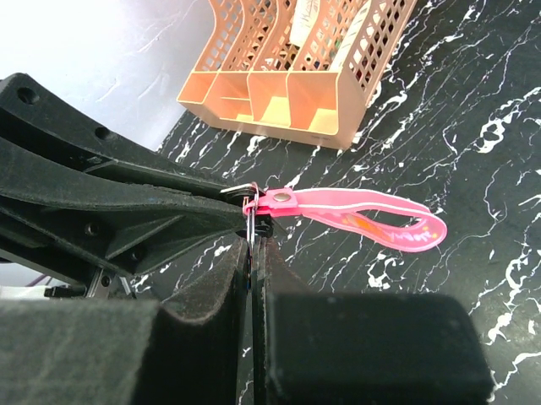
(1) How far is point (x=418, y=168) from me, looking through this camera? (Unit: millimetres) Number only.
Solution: 397
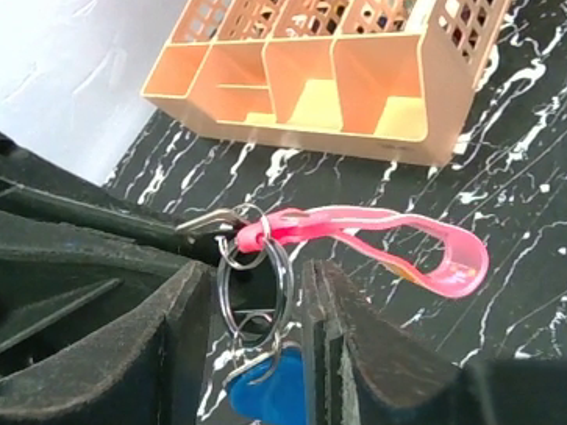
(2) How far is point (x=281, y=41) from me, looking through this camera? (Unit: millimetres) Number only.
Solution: 527
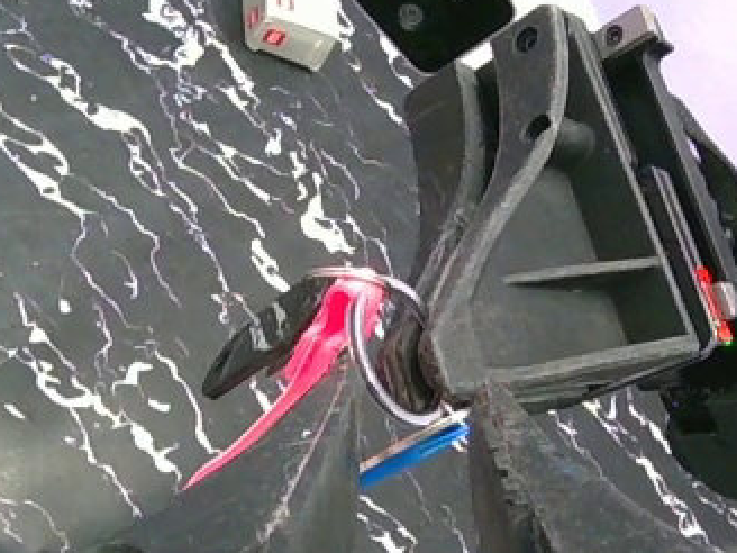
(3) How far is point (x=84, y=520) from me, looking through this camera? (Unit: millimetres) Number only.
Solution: 411
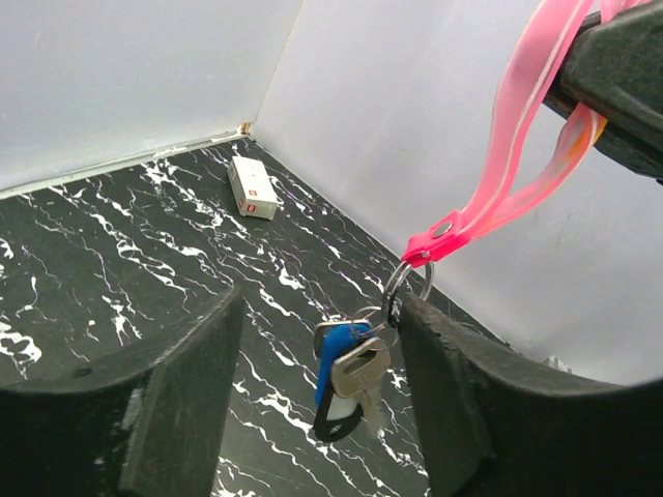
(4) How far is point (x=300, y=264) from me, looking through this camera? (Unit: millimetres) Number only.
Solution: 618
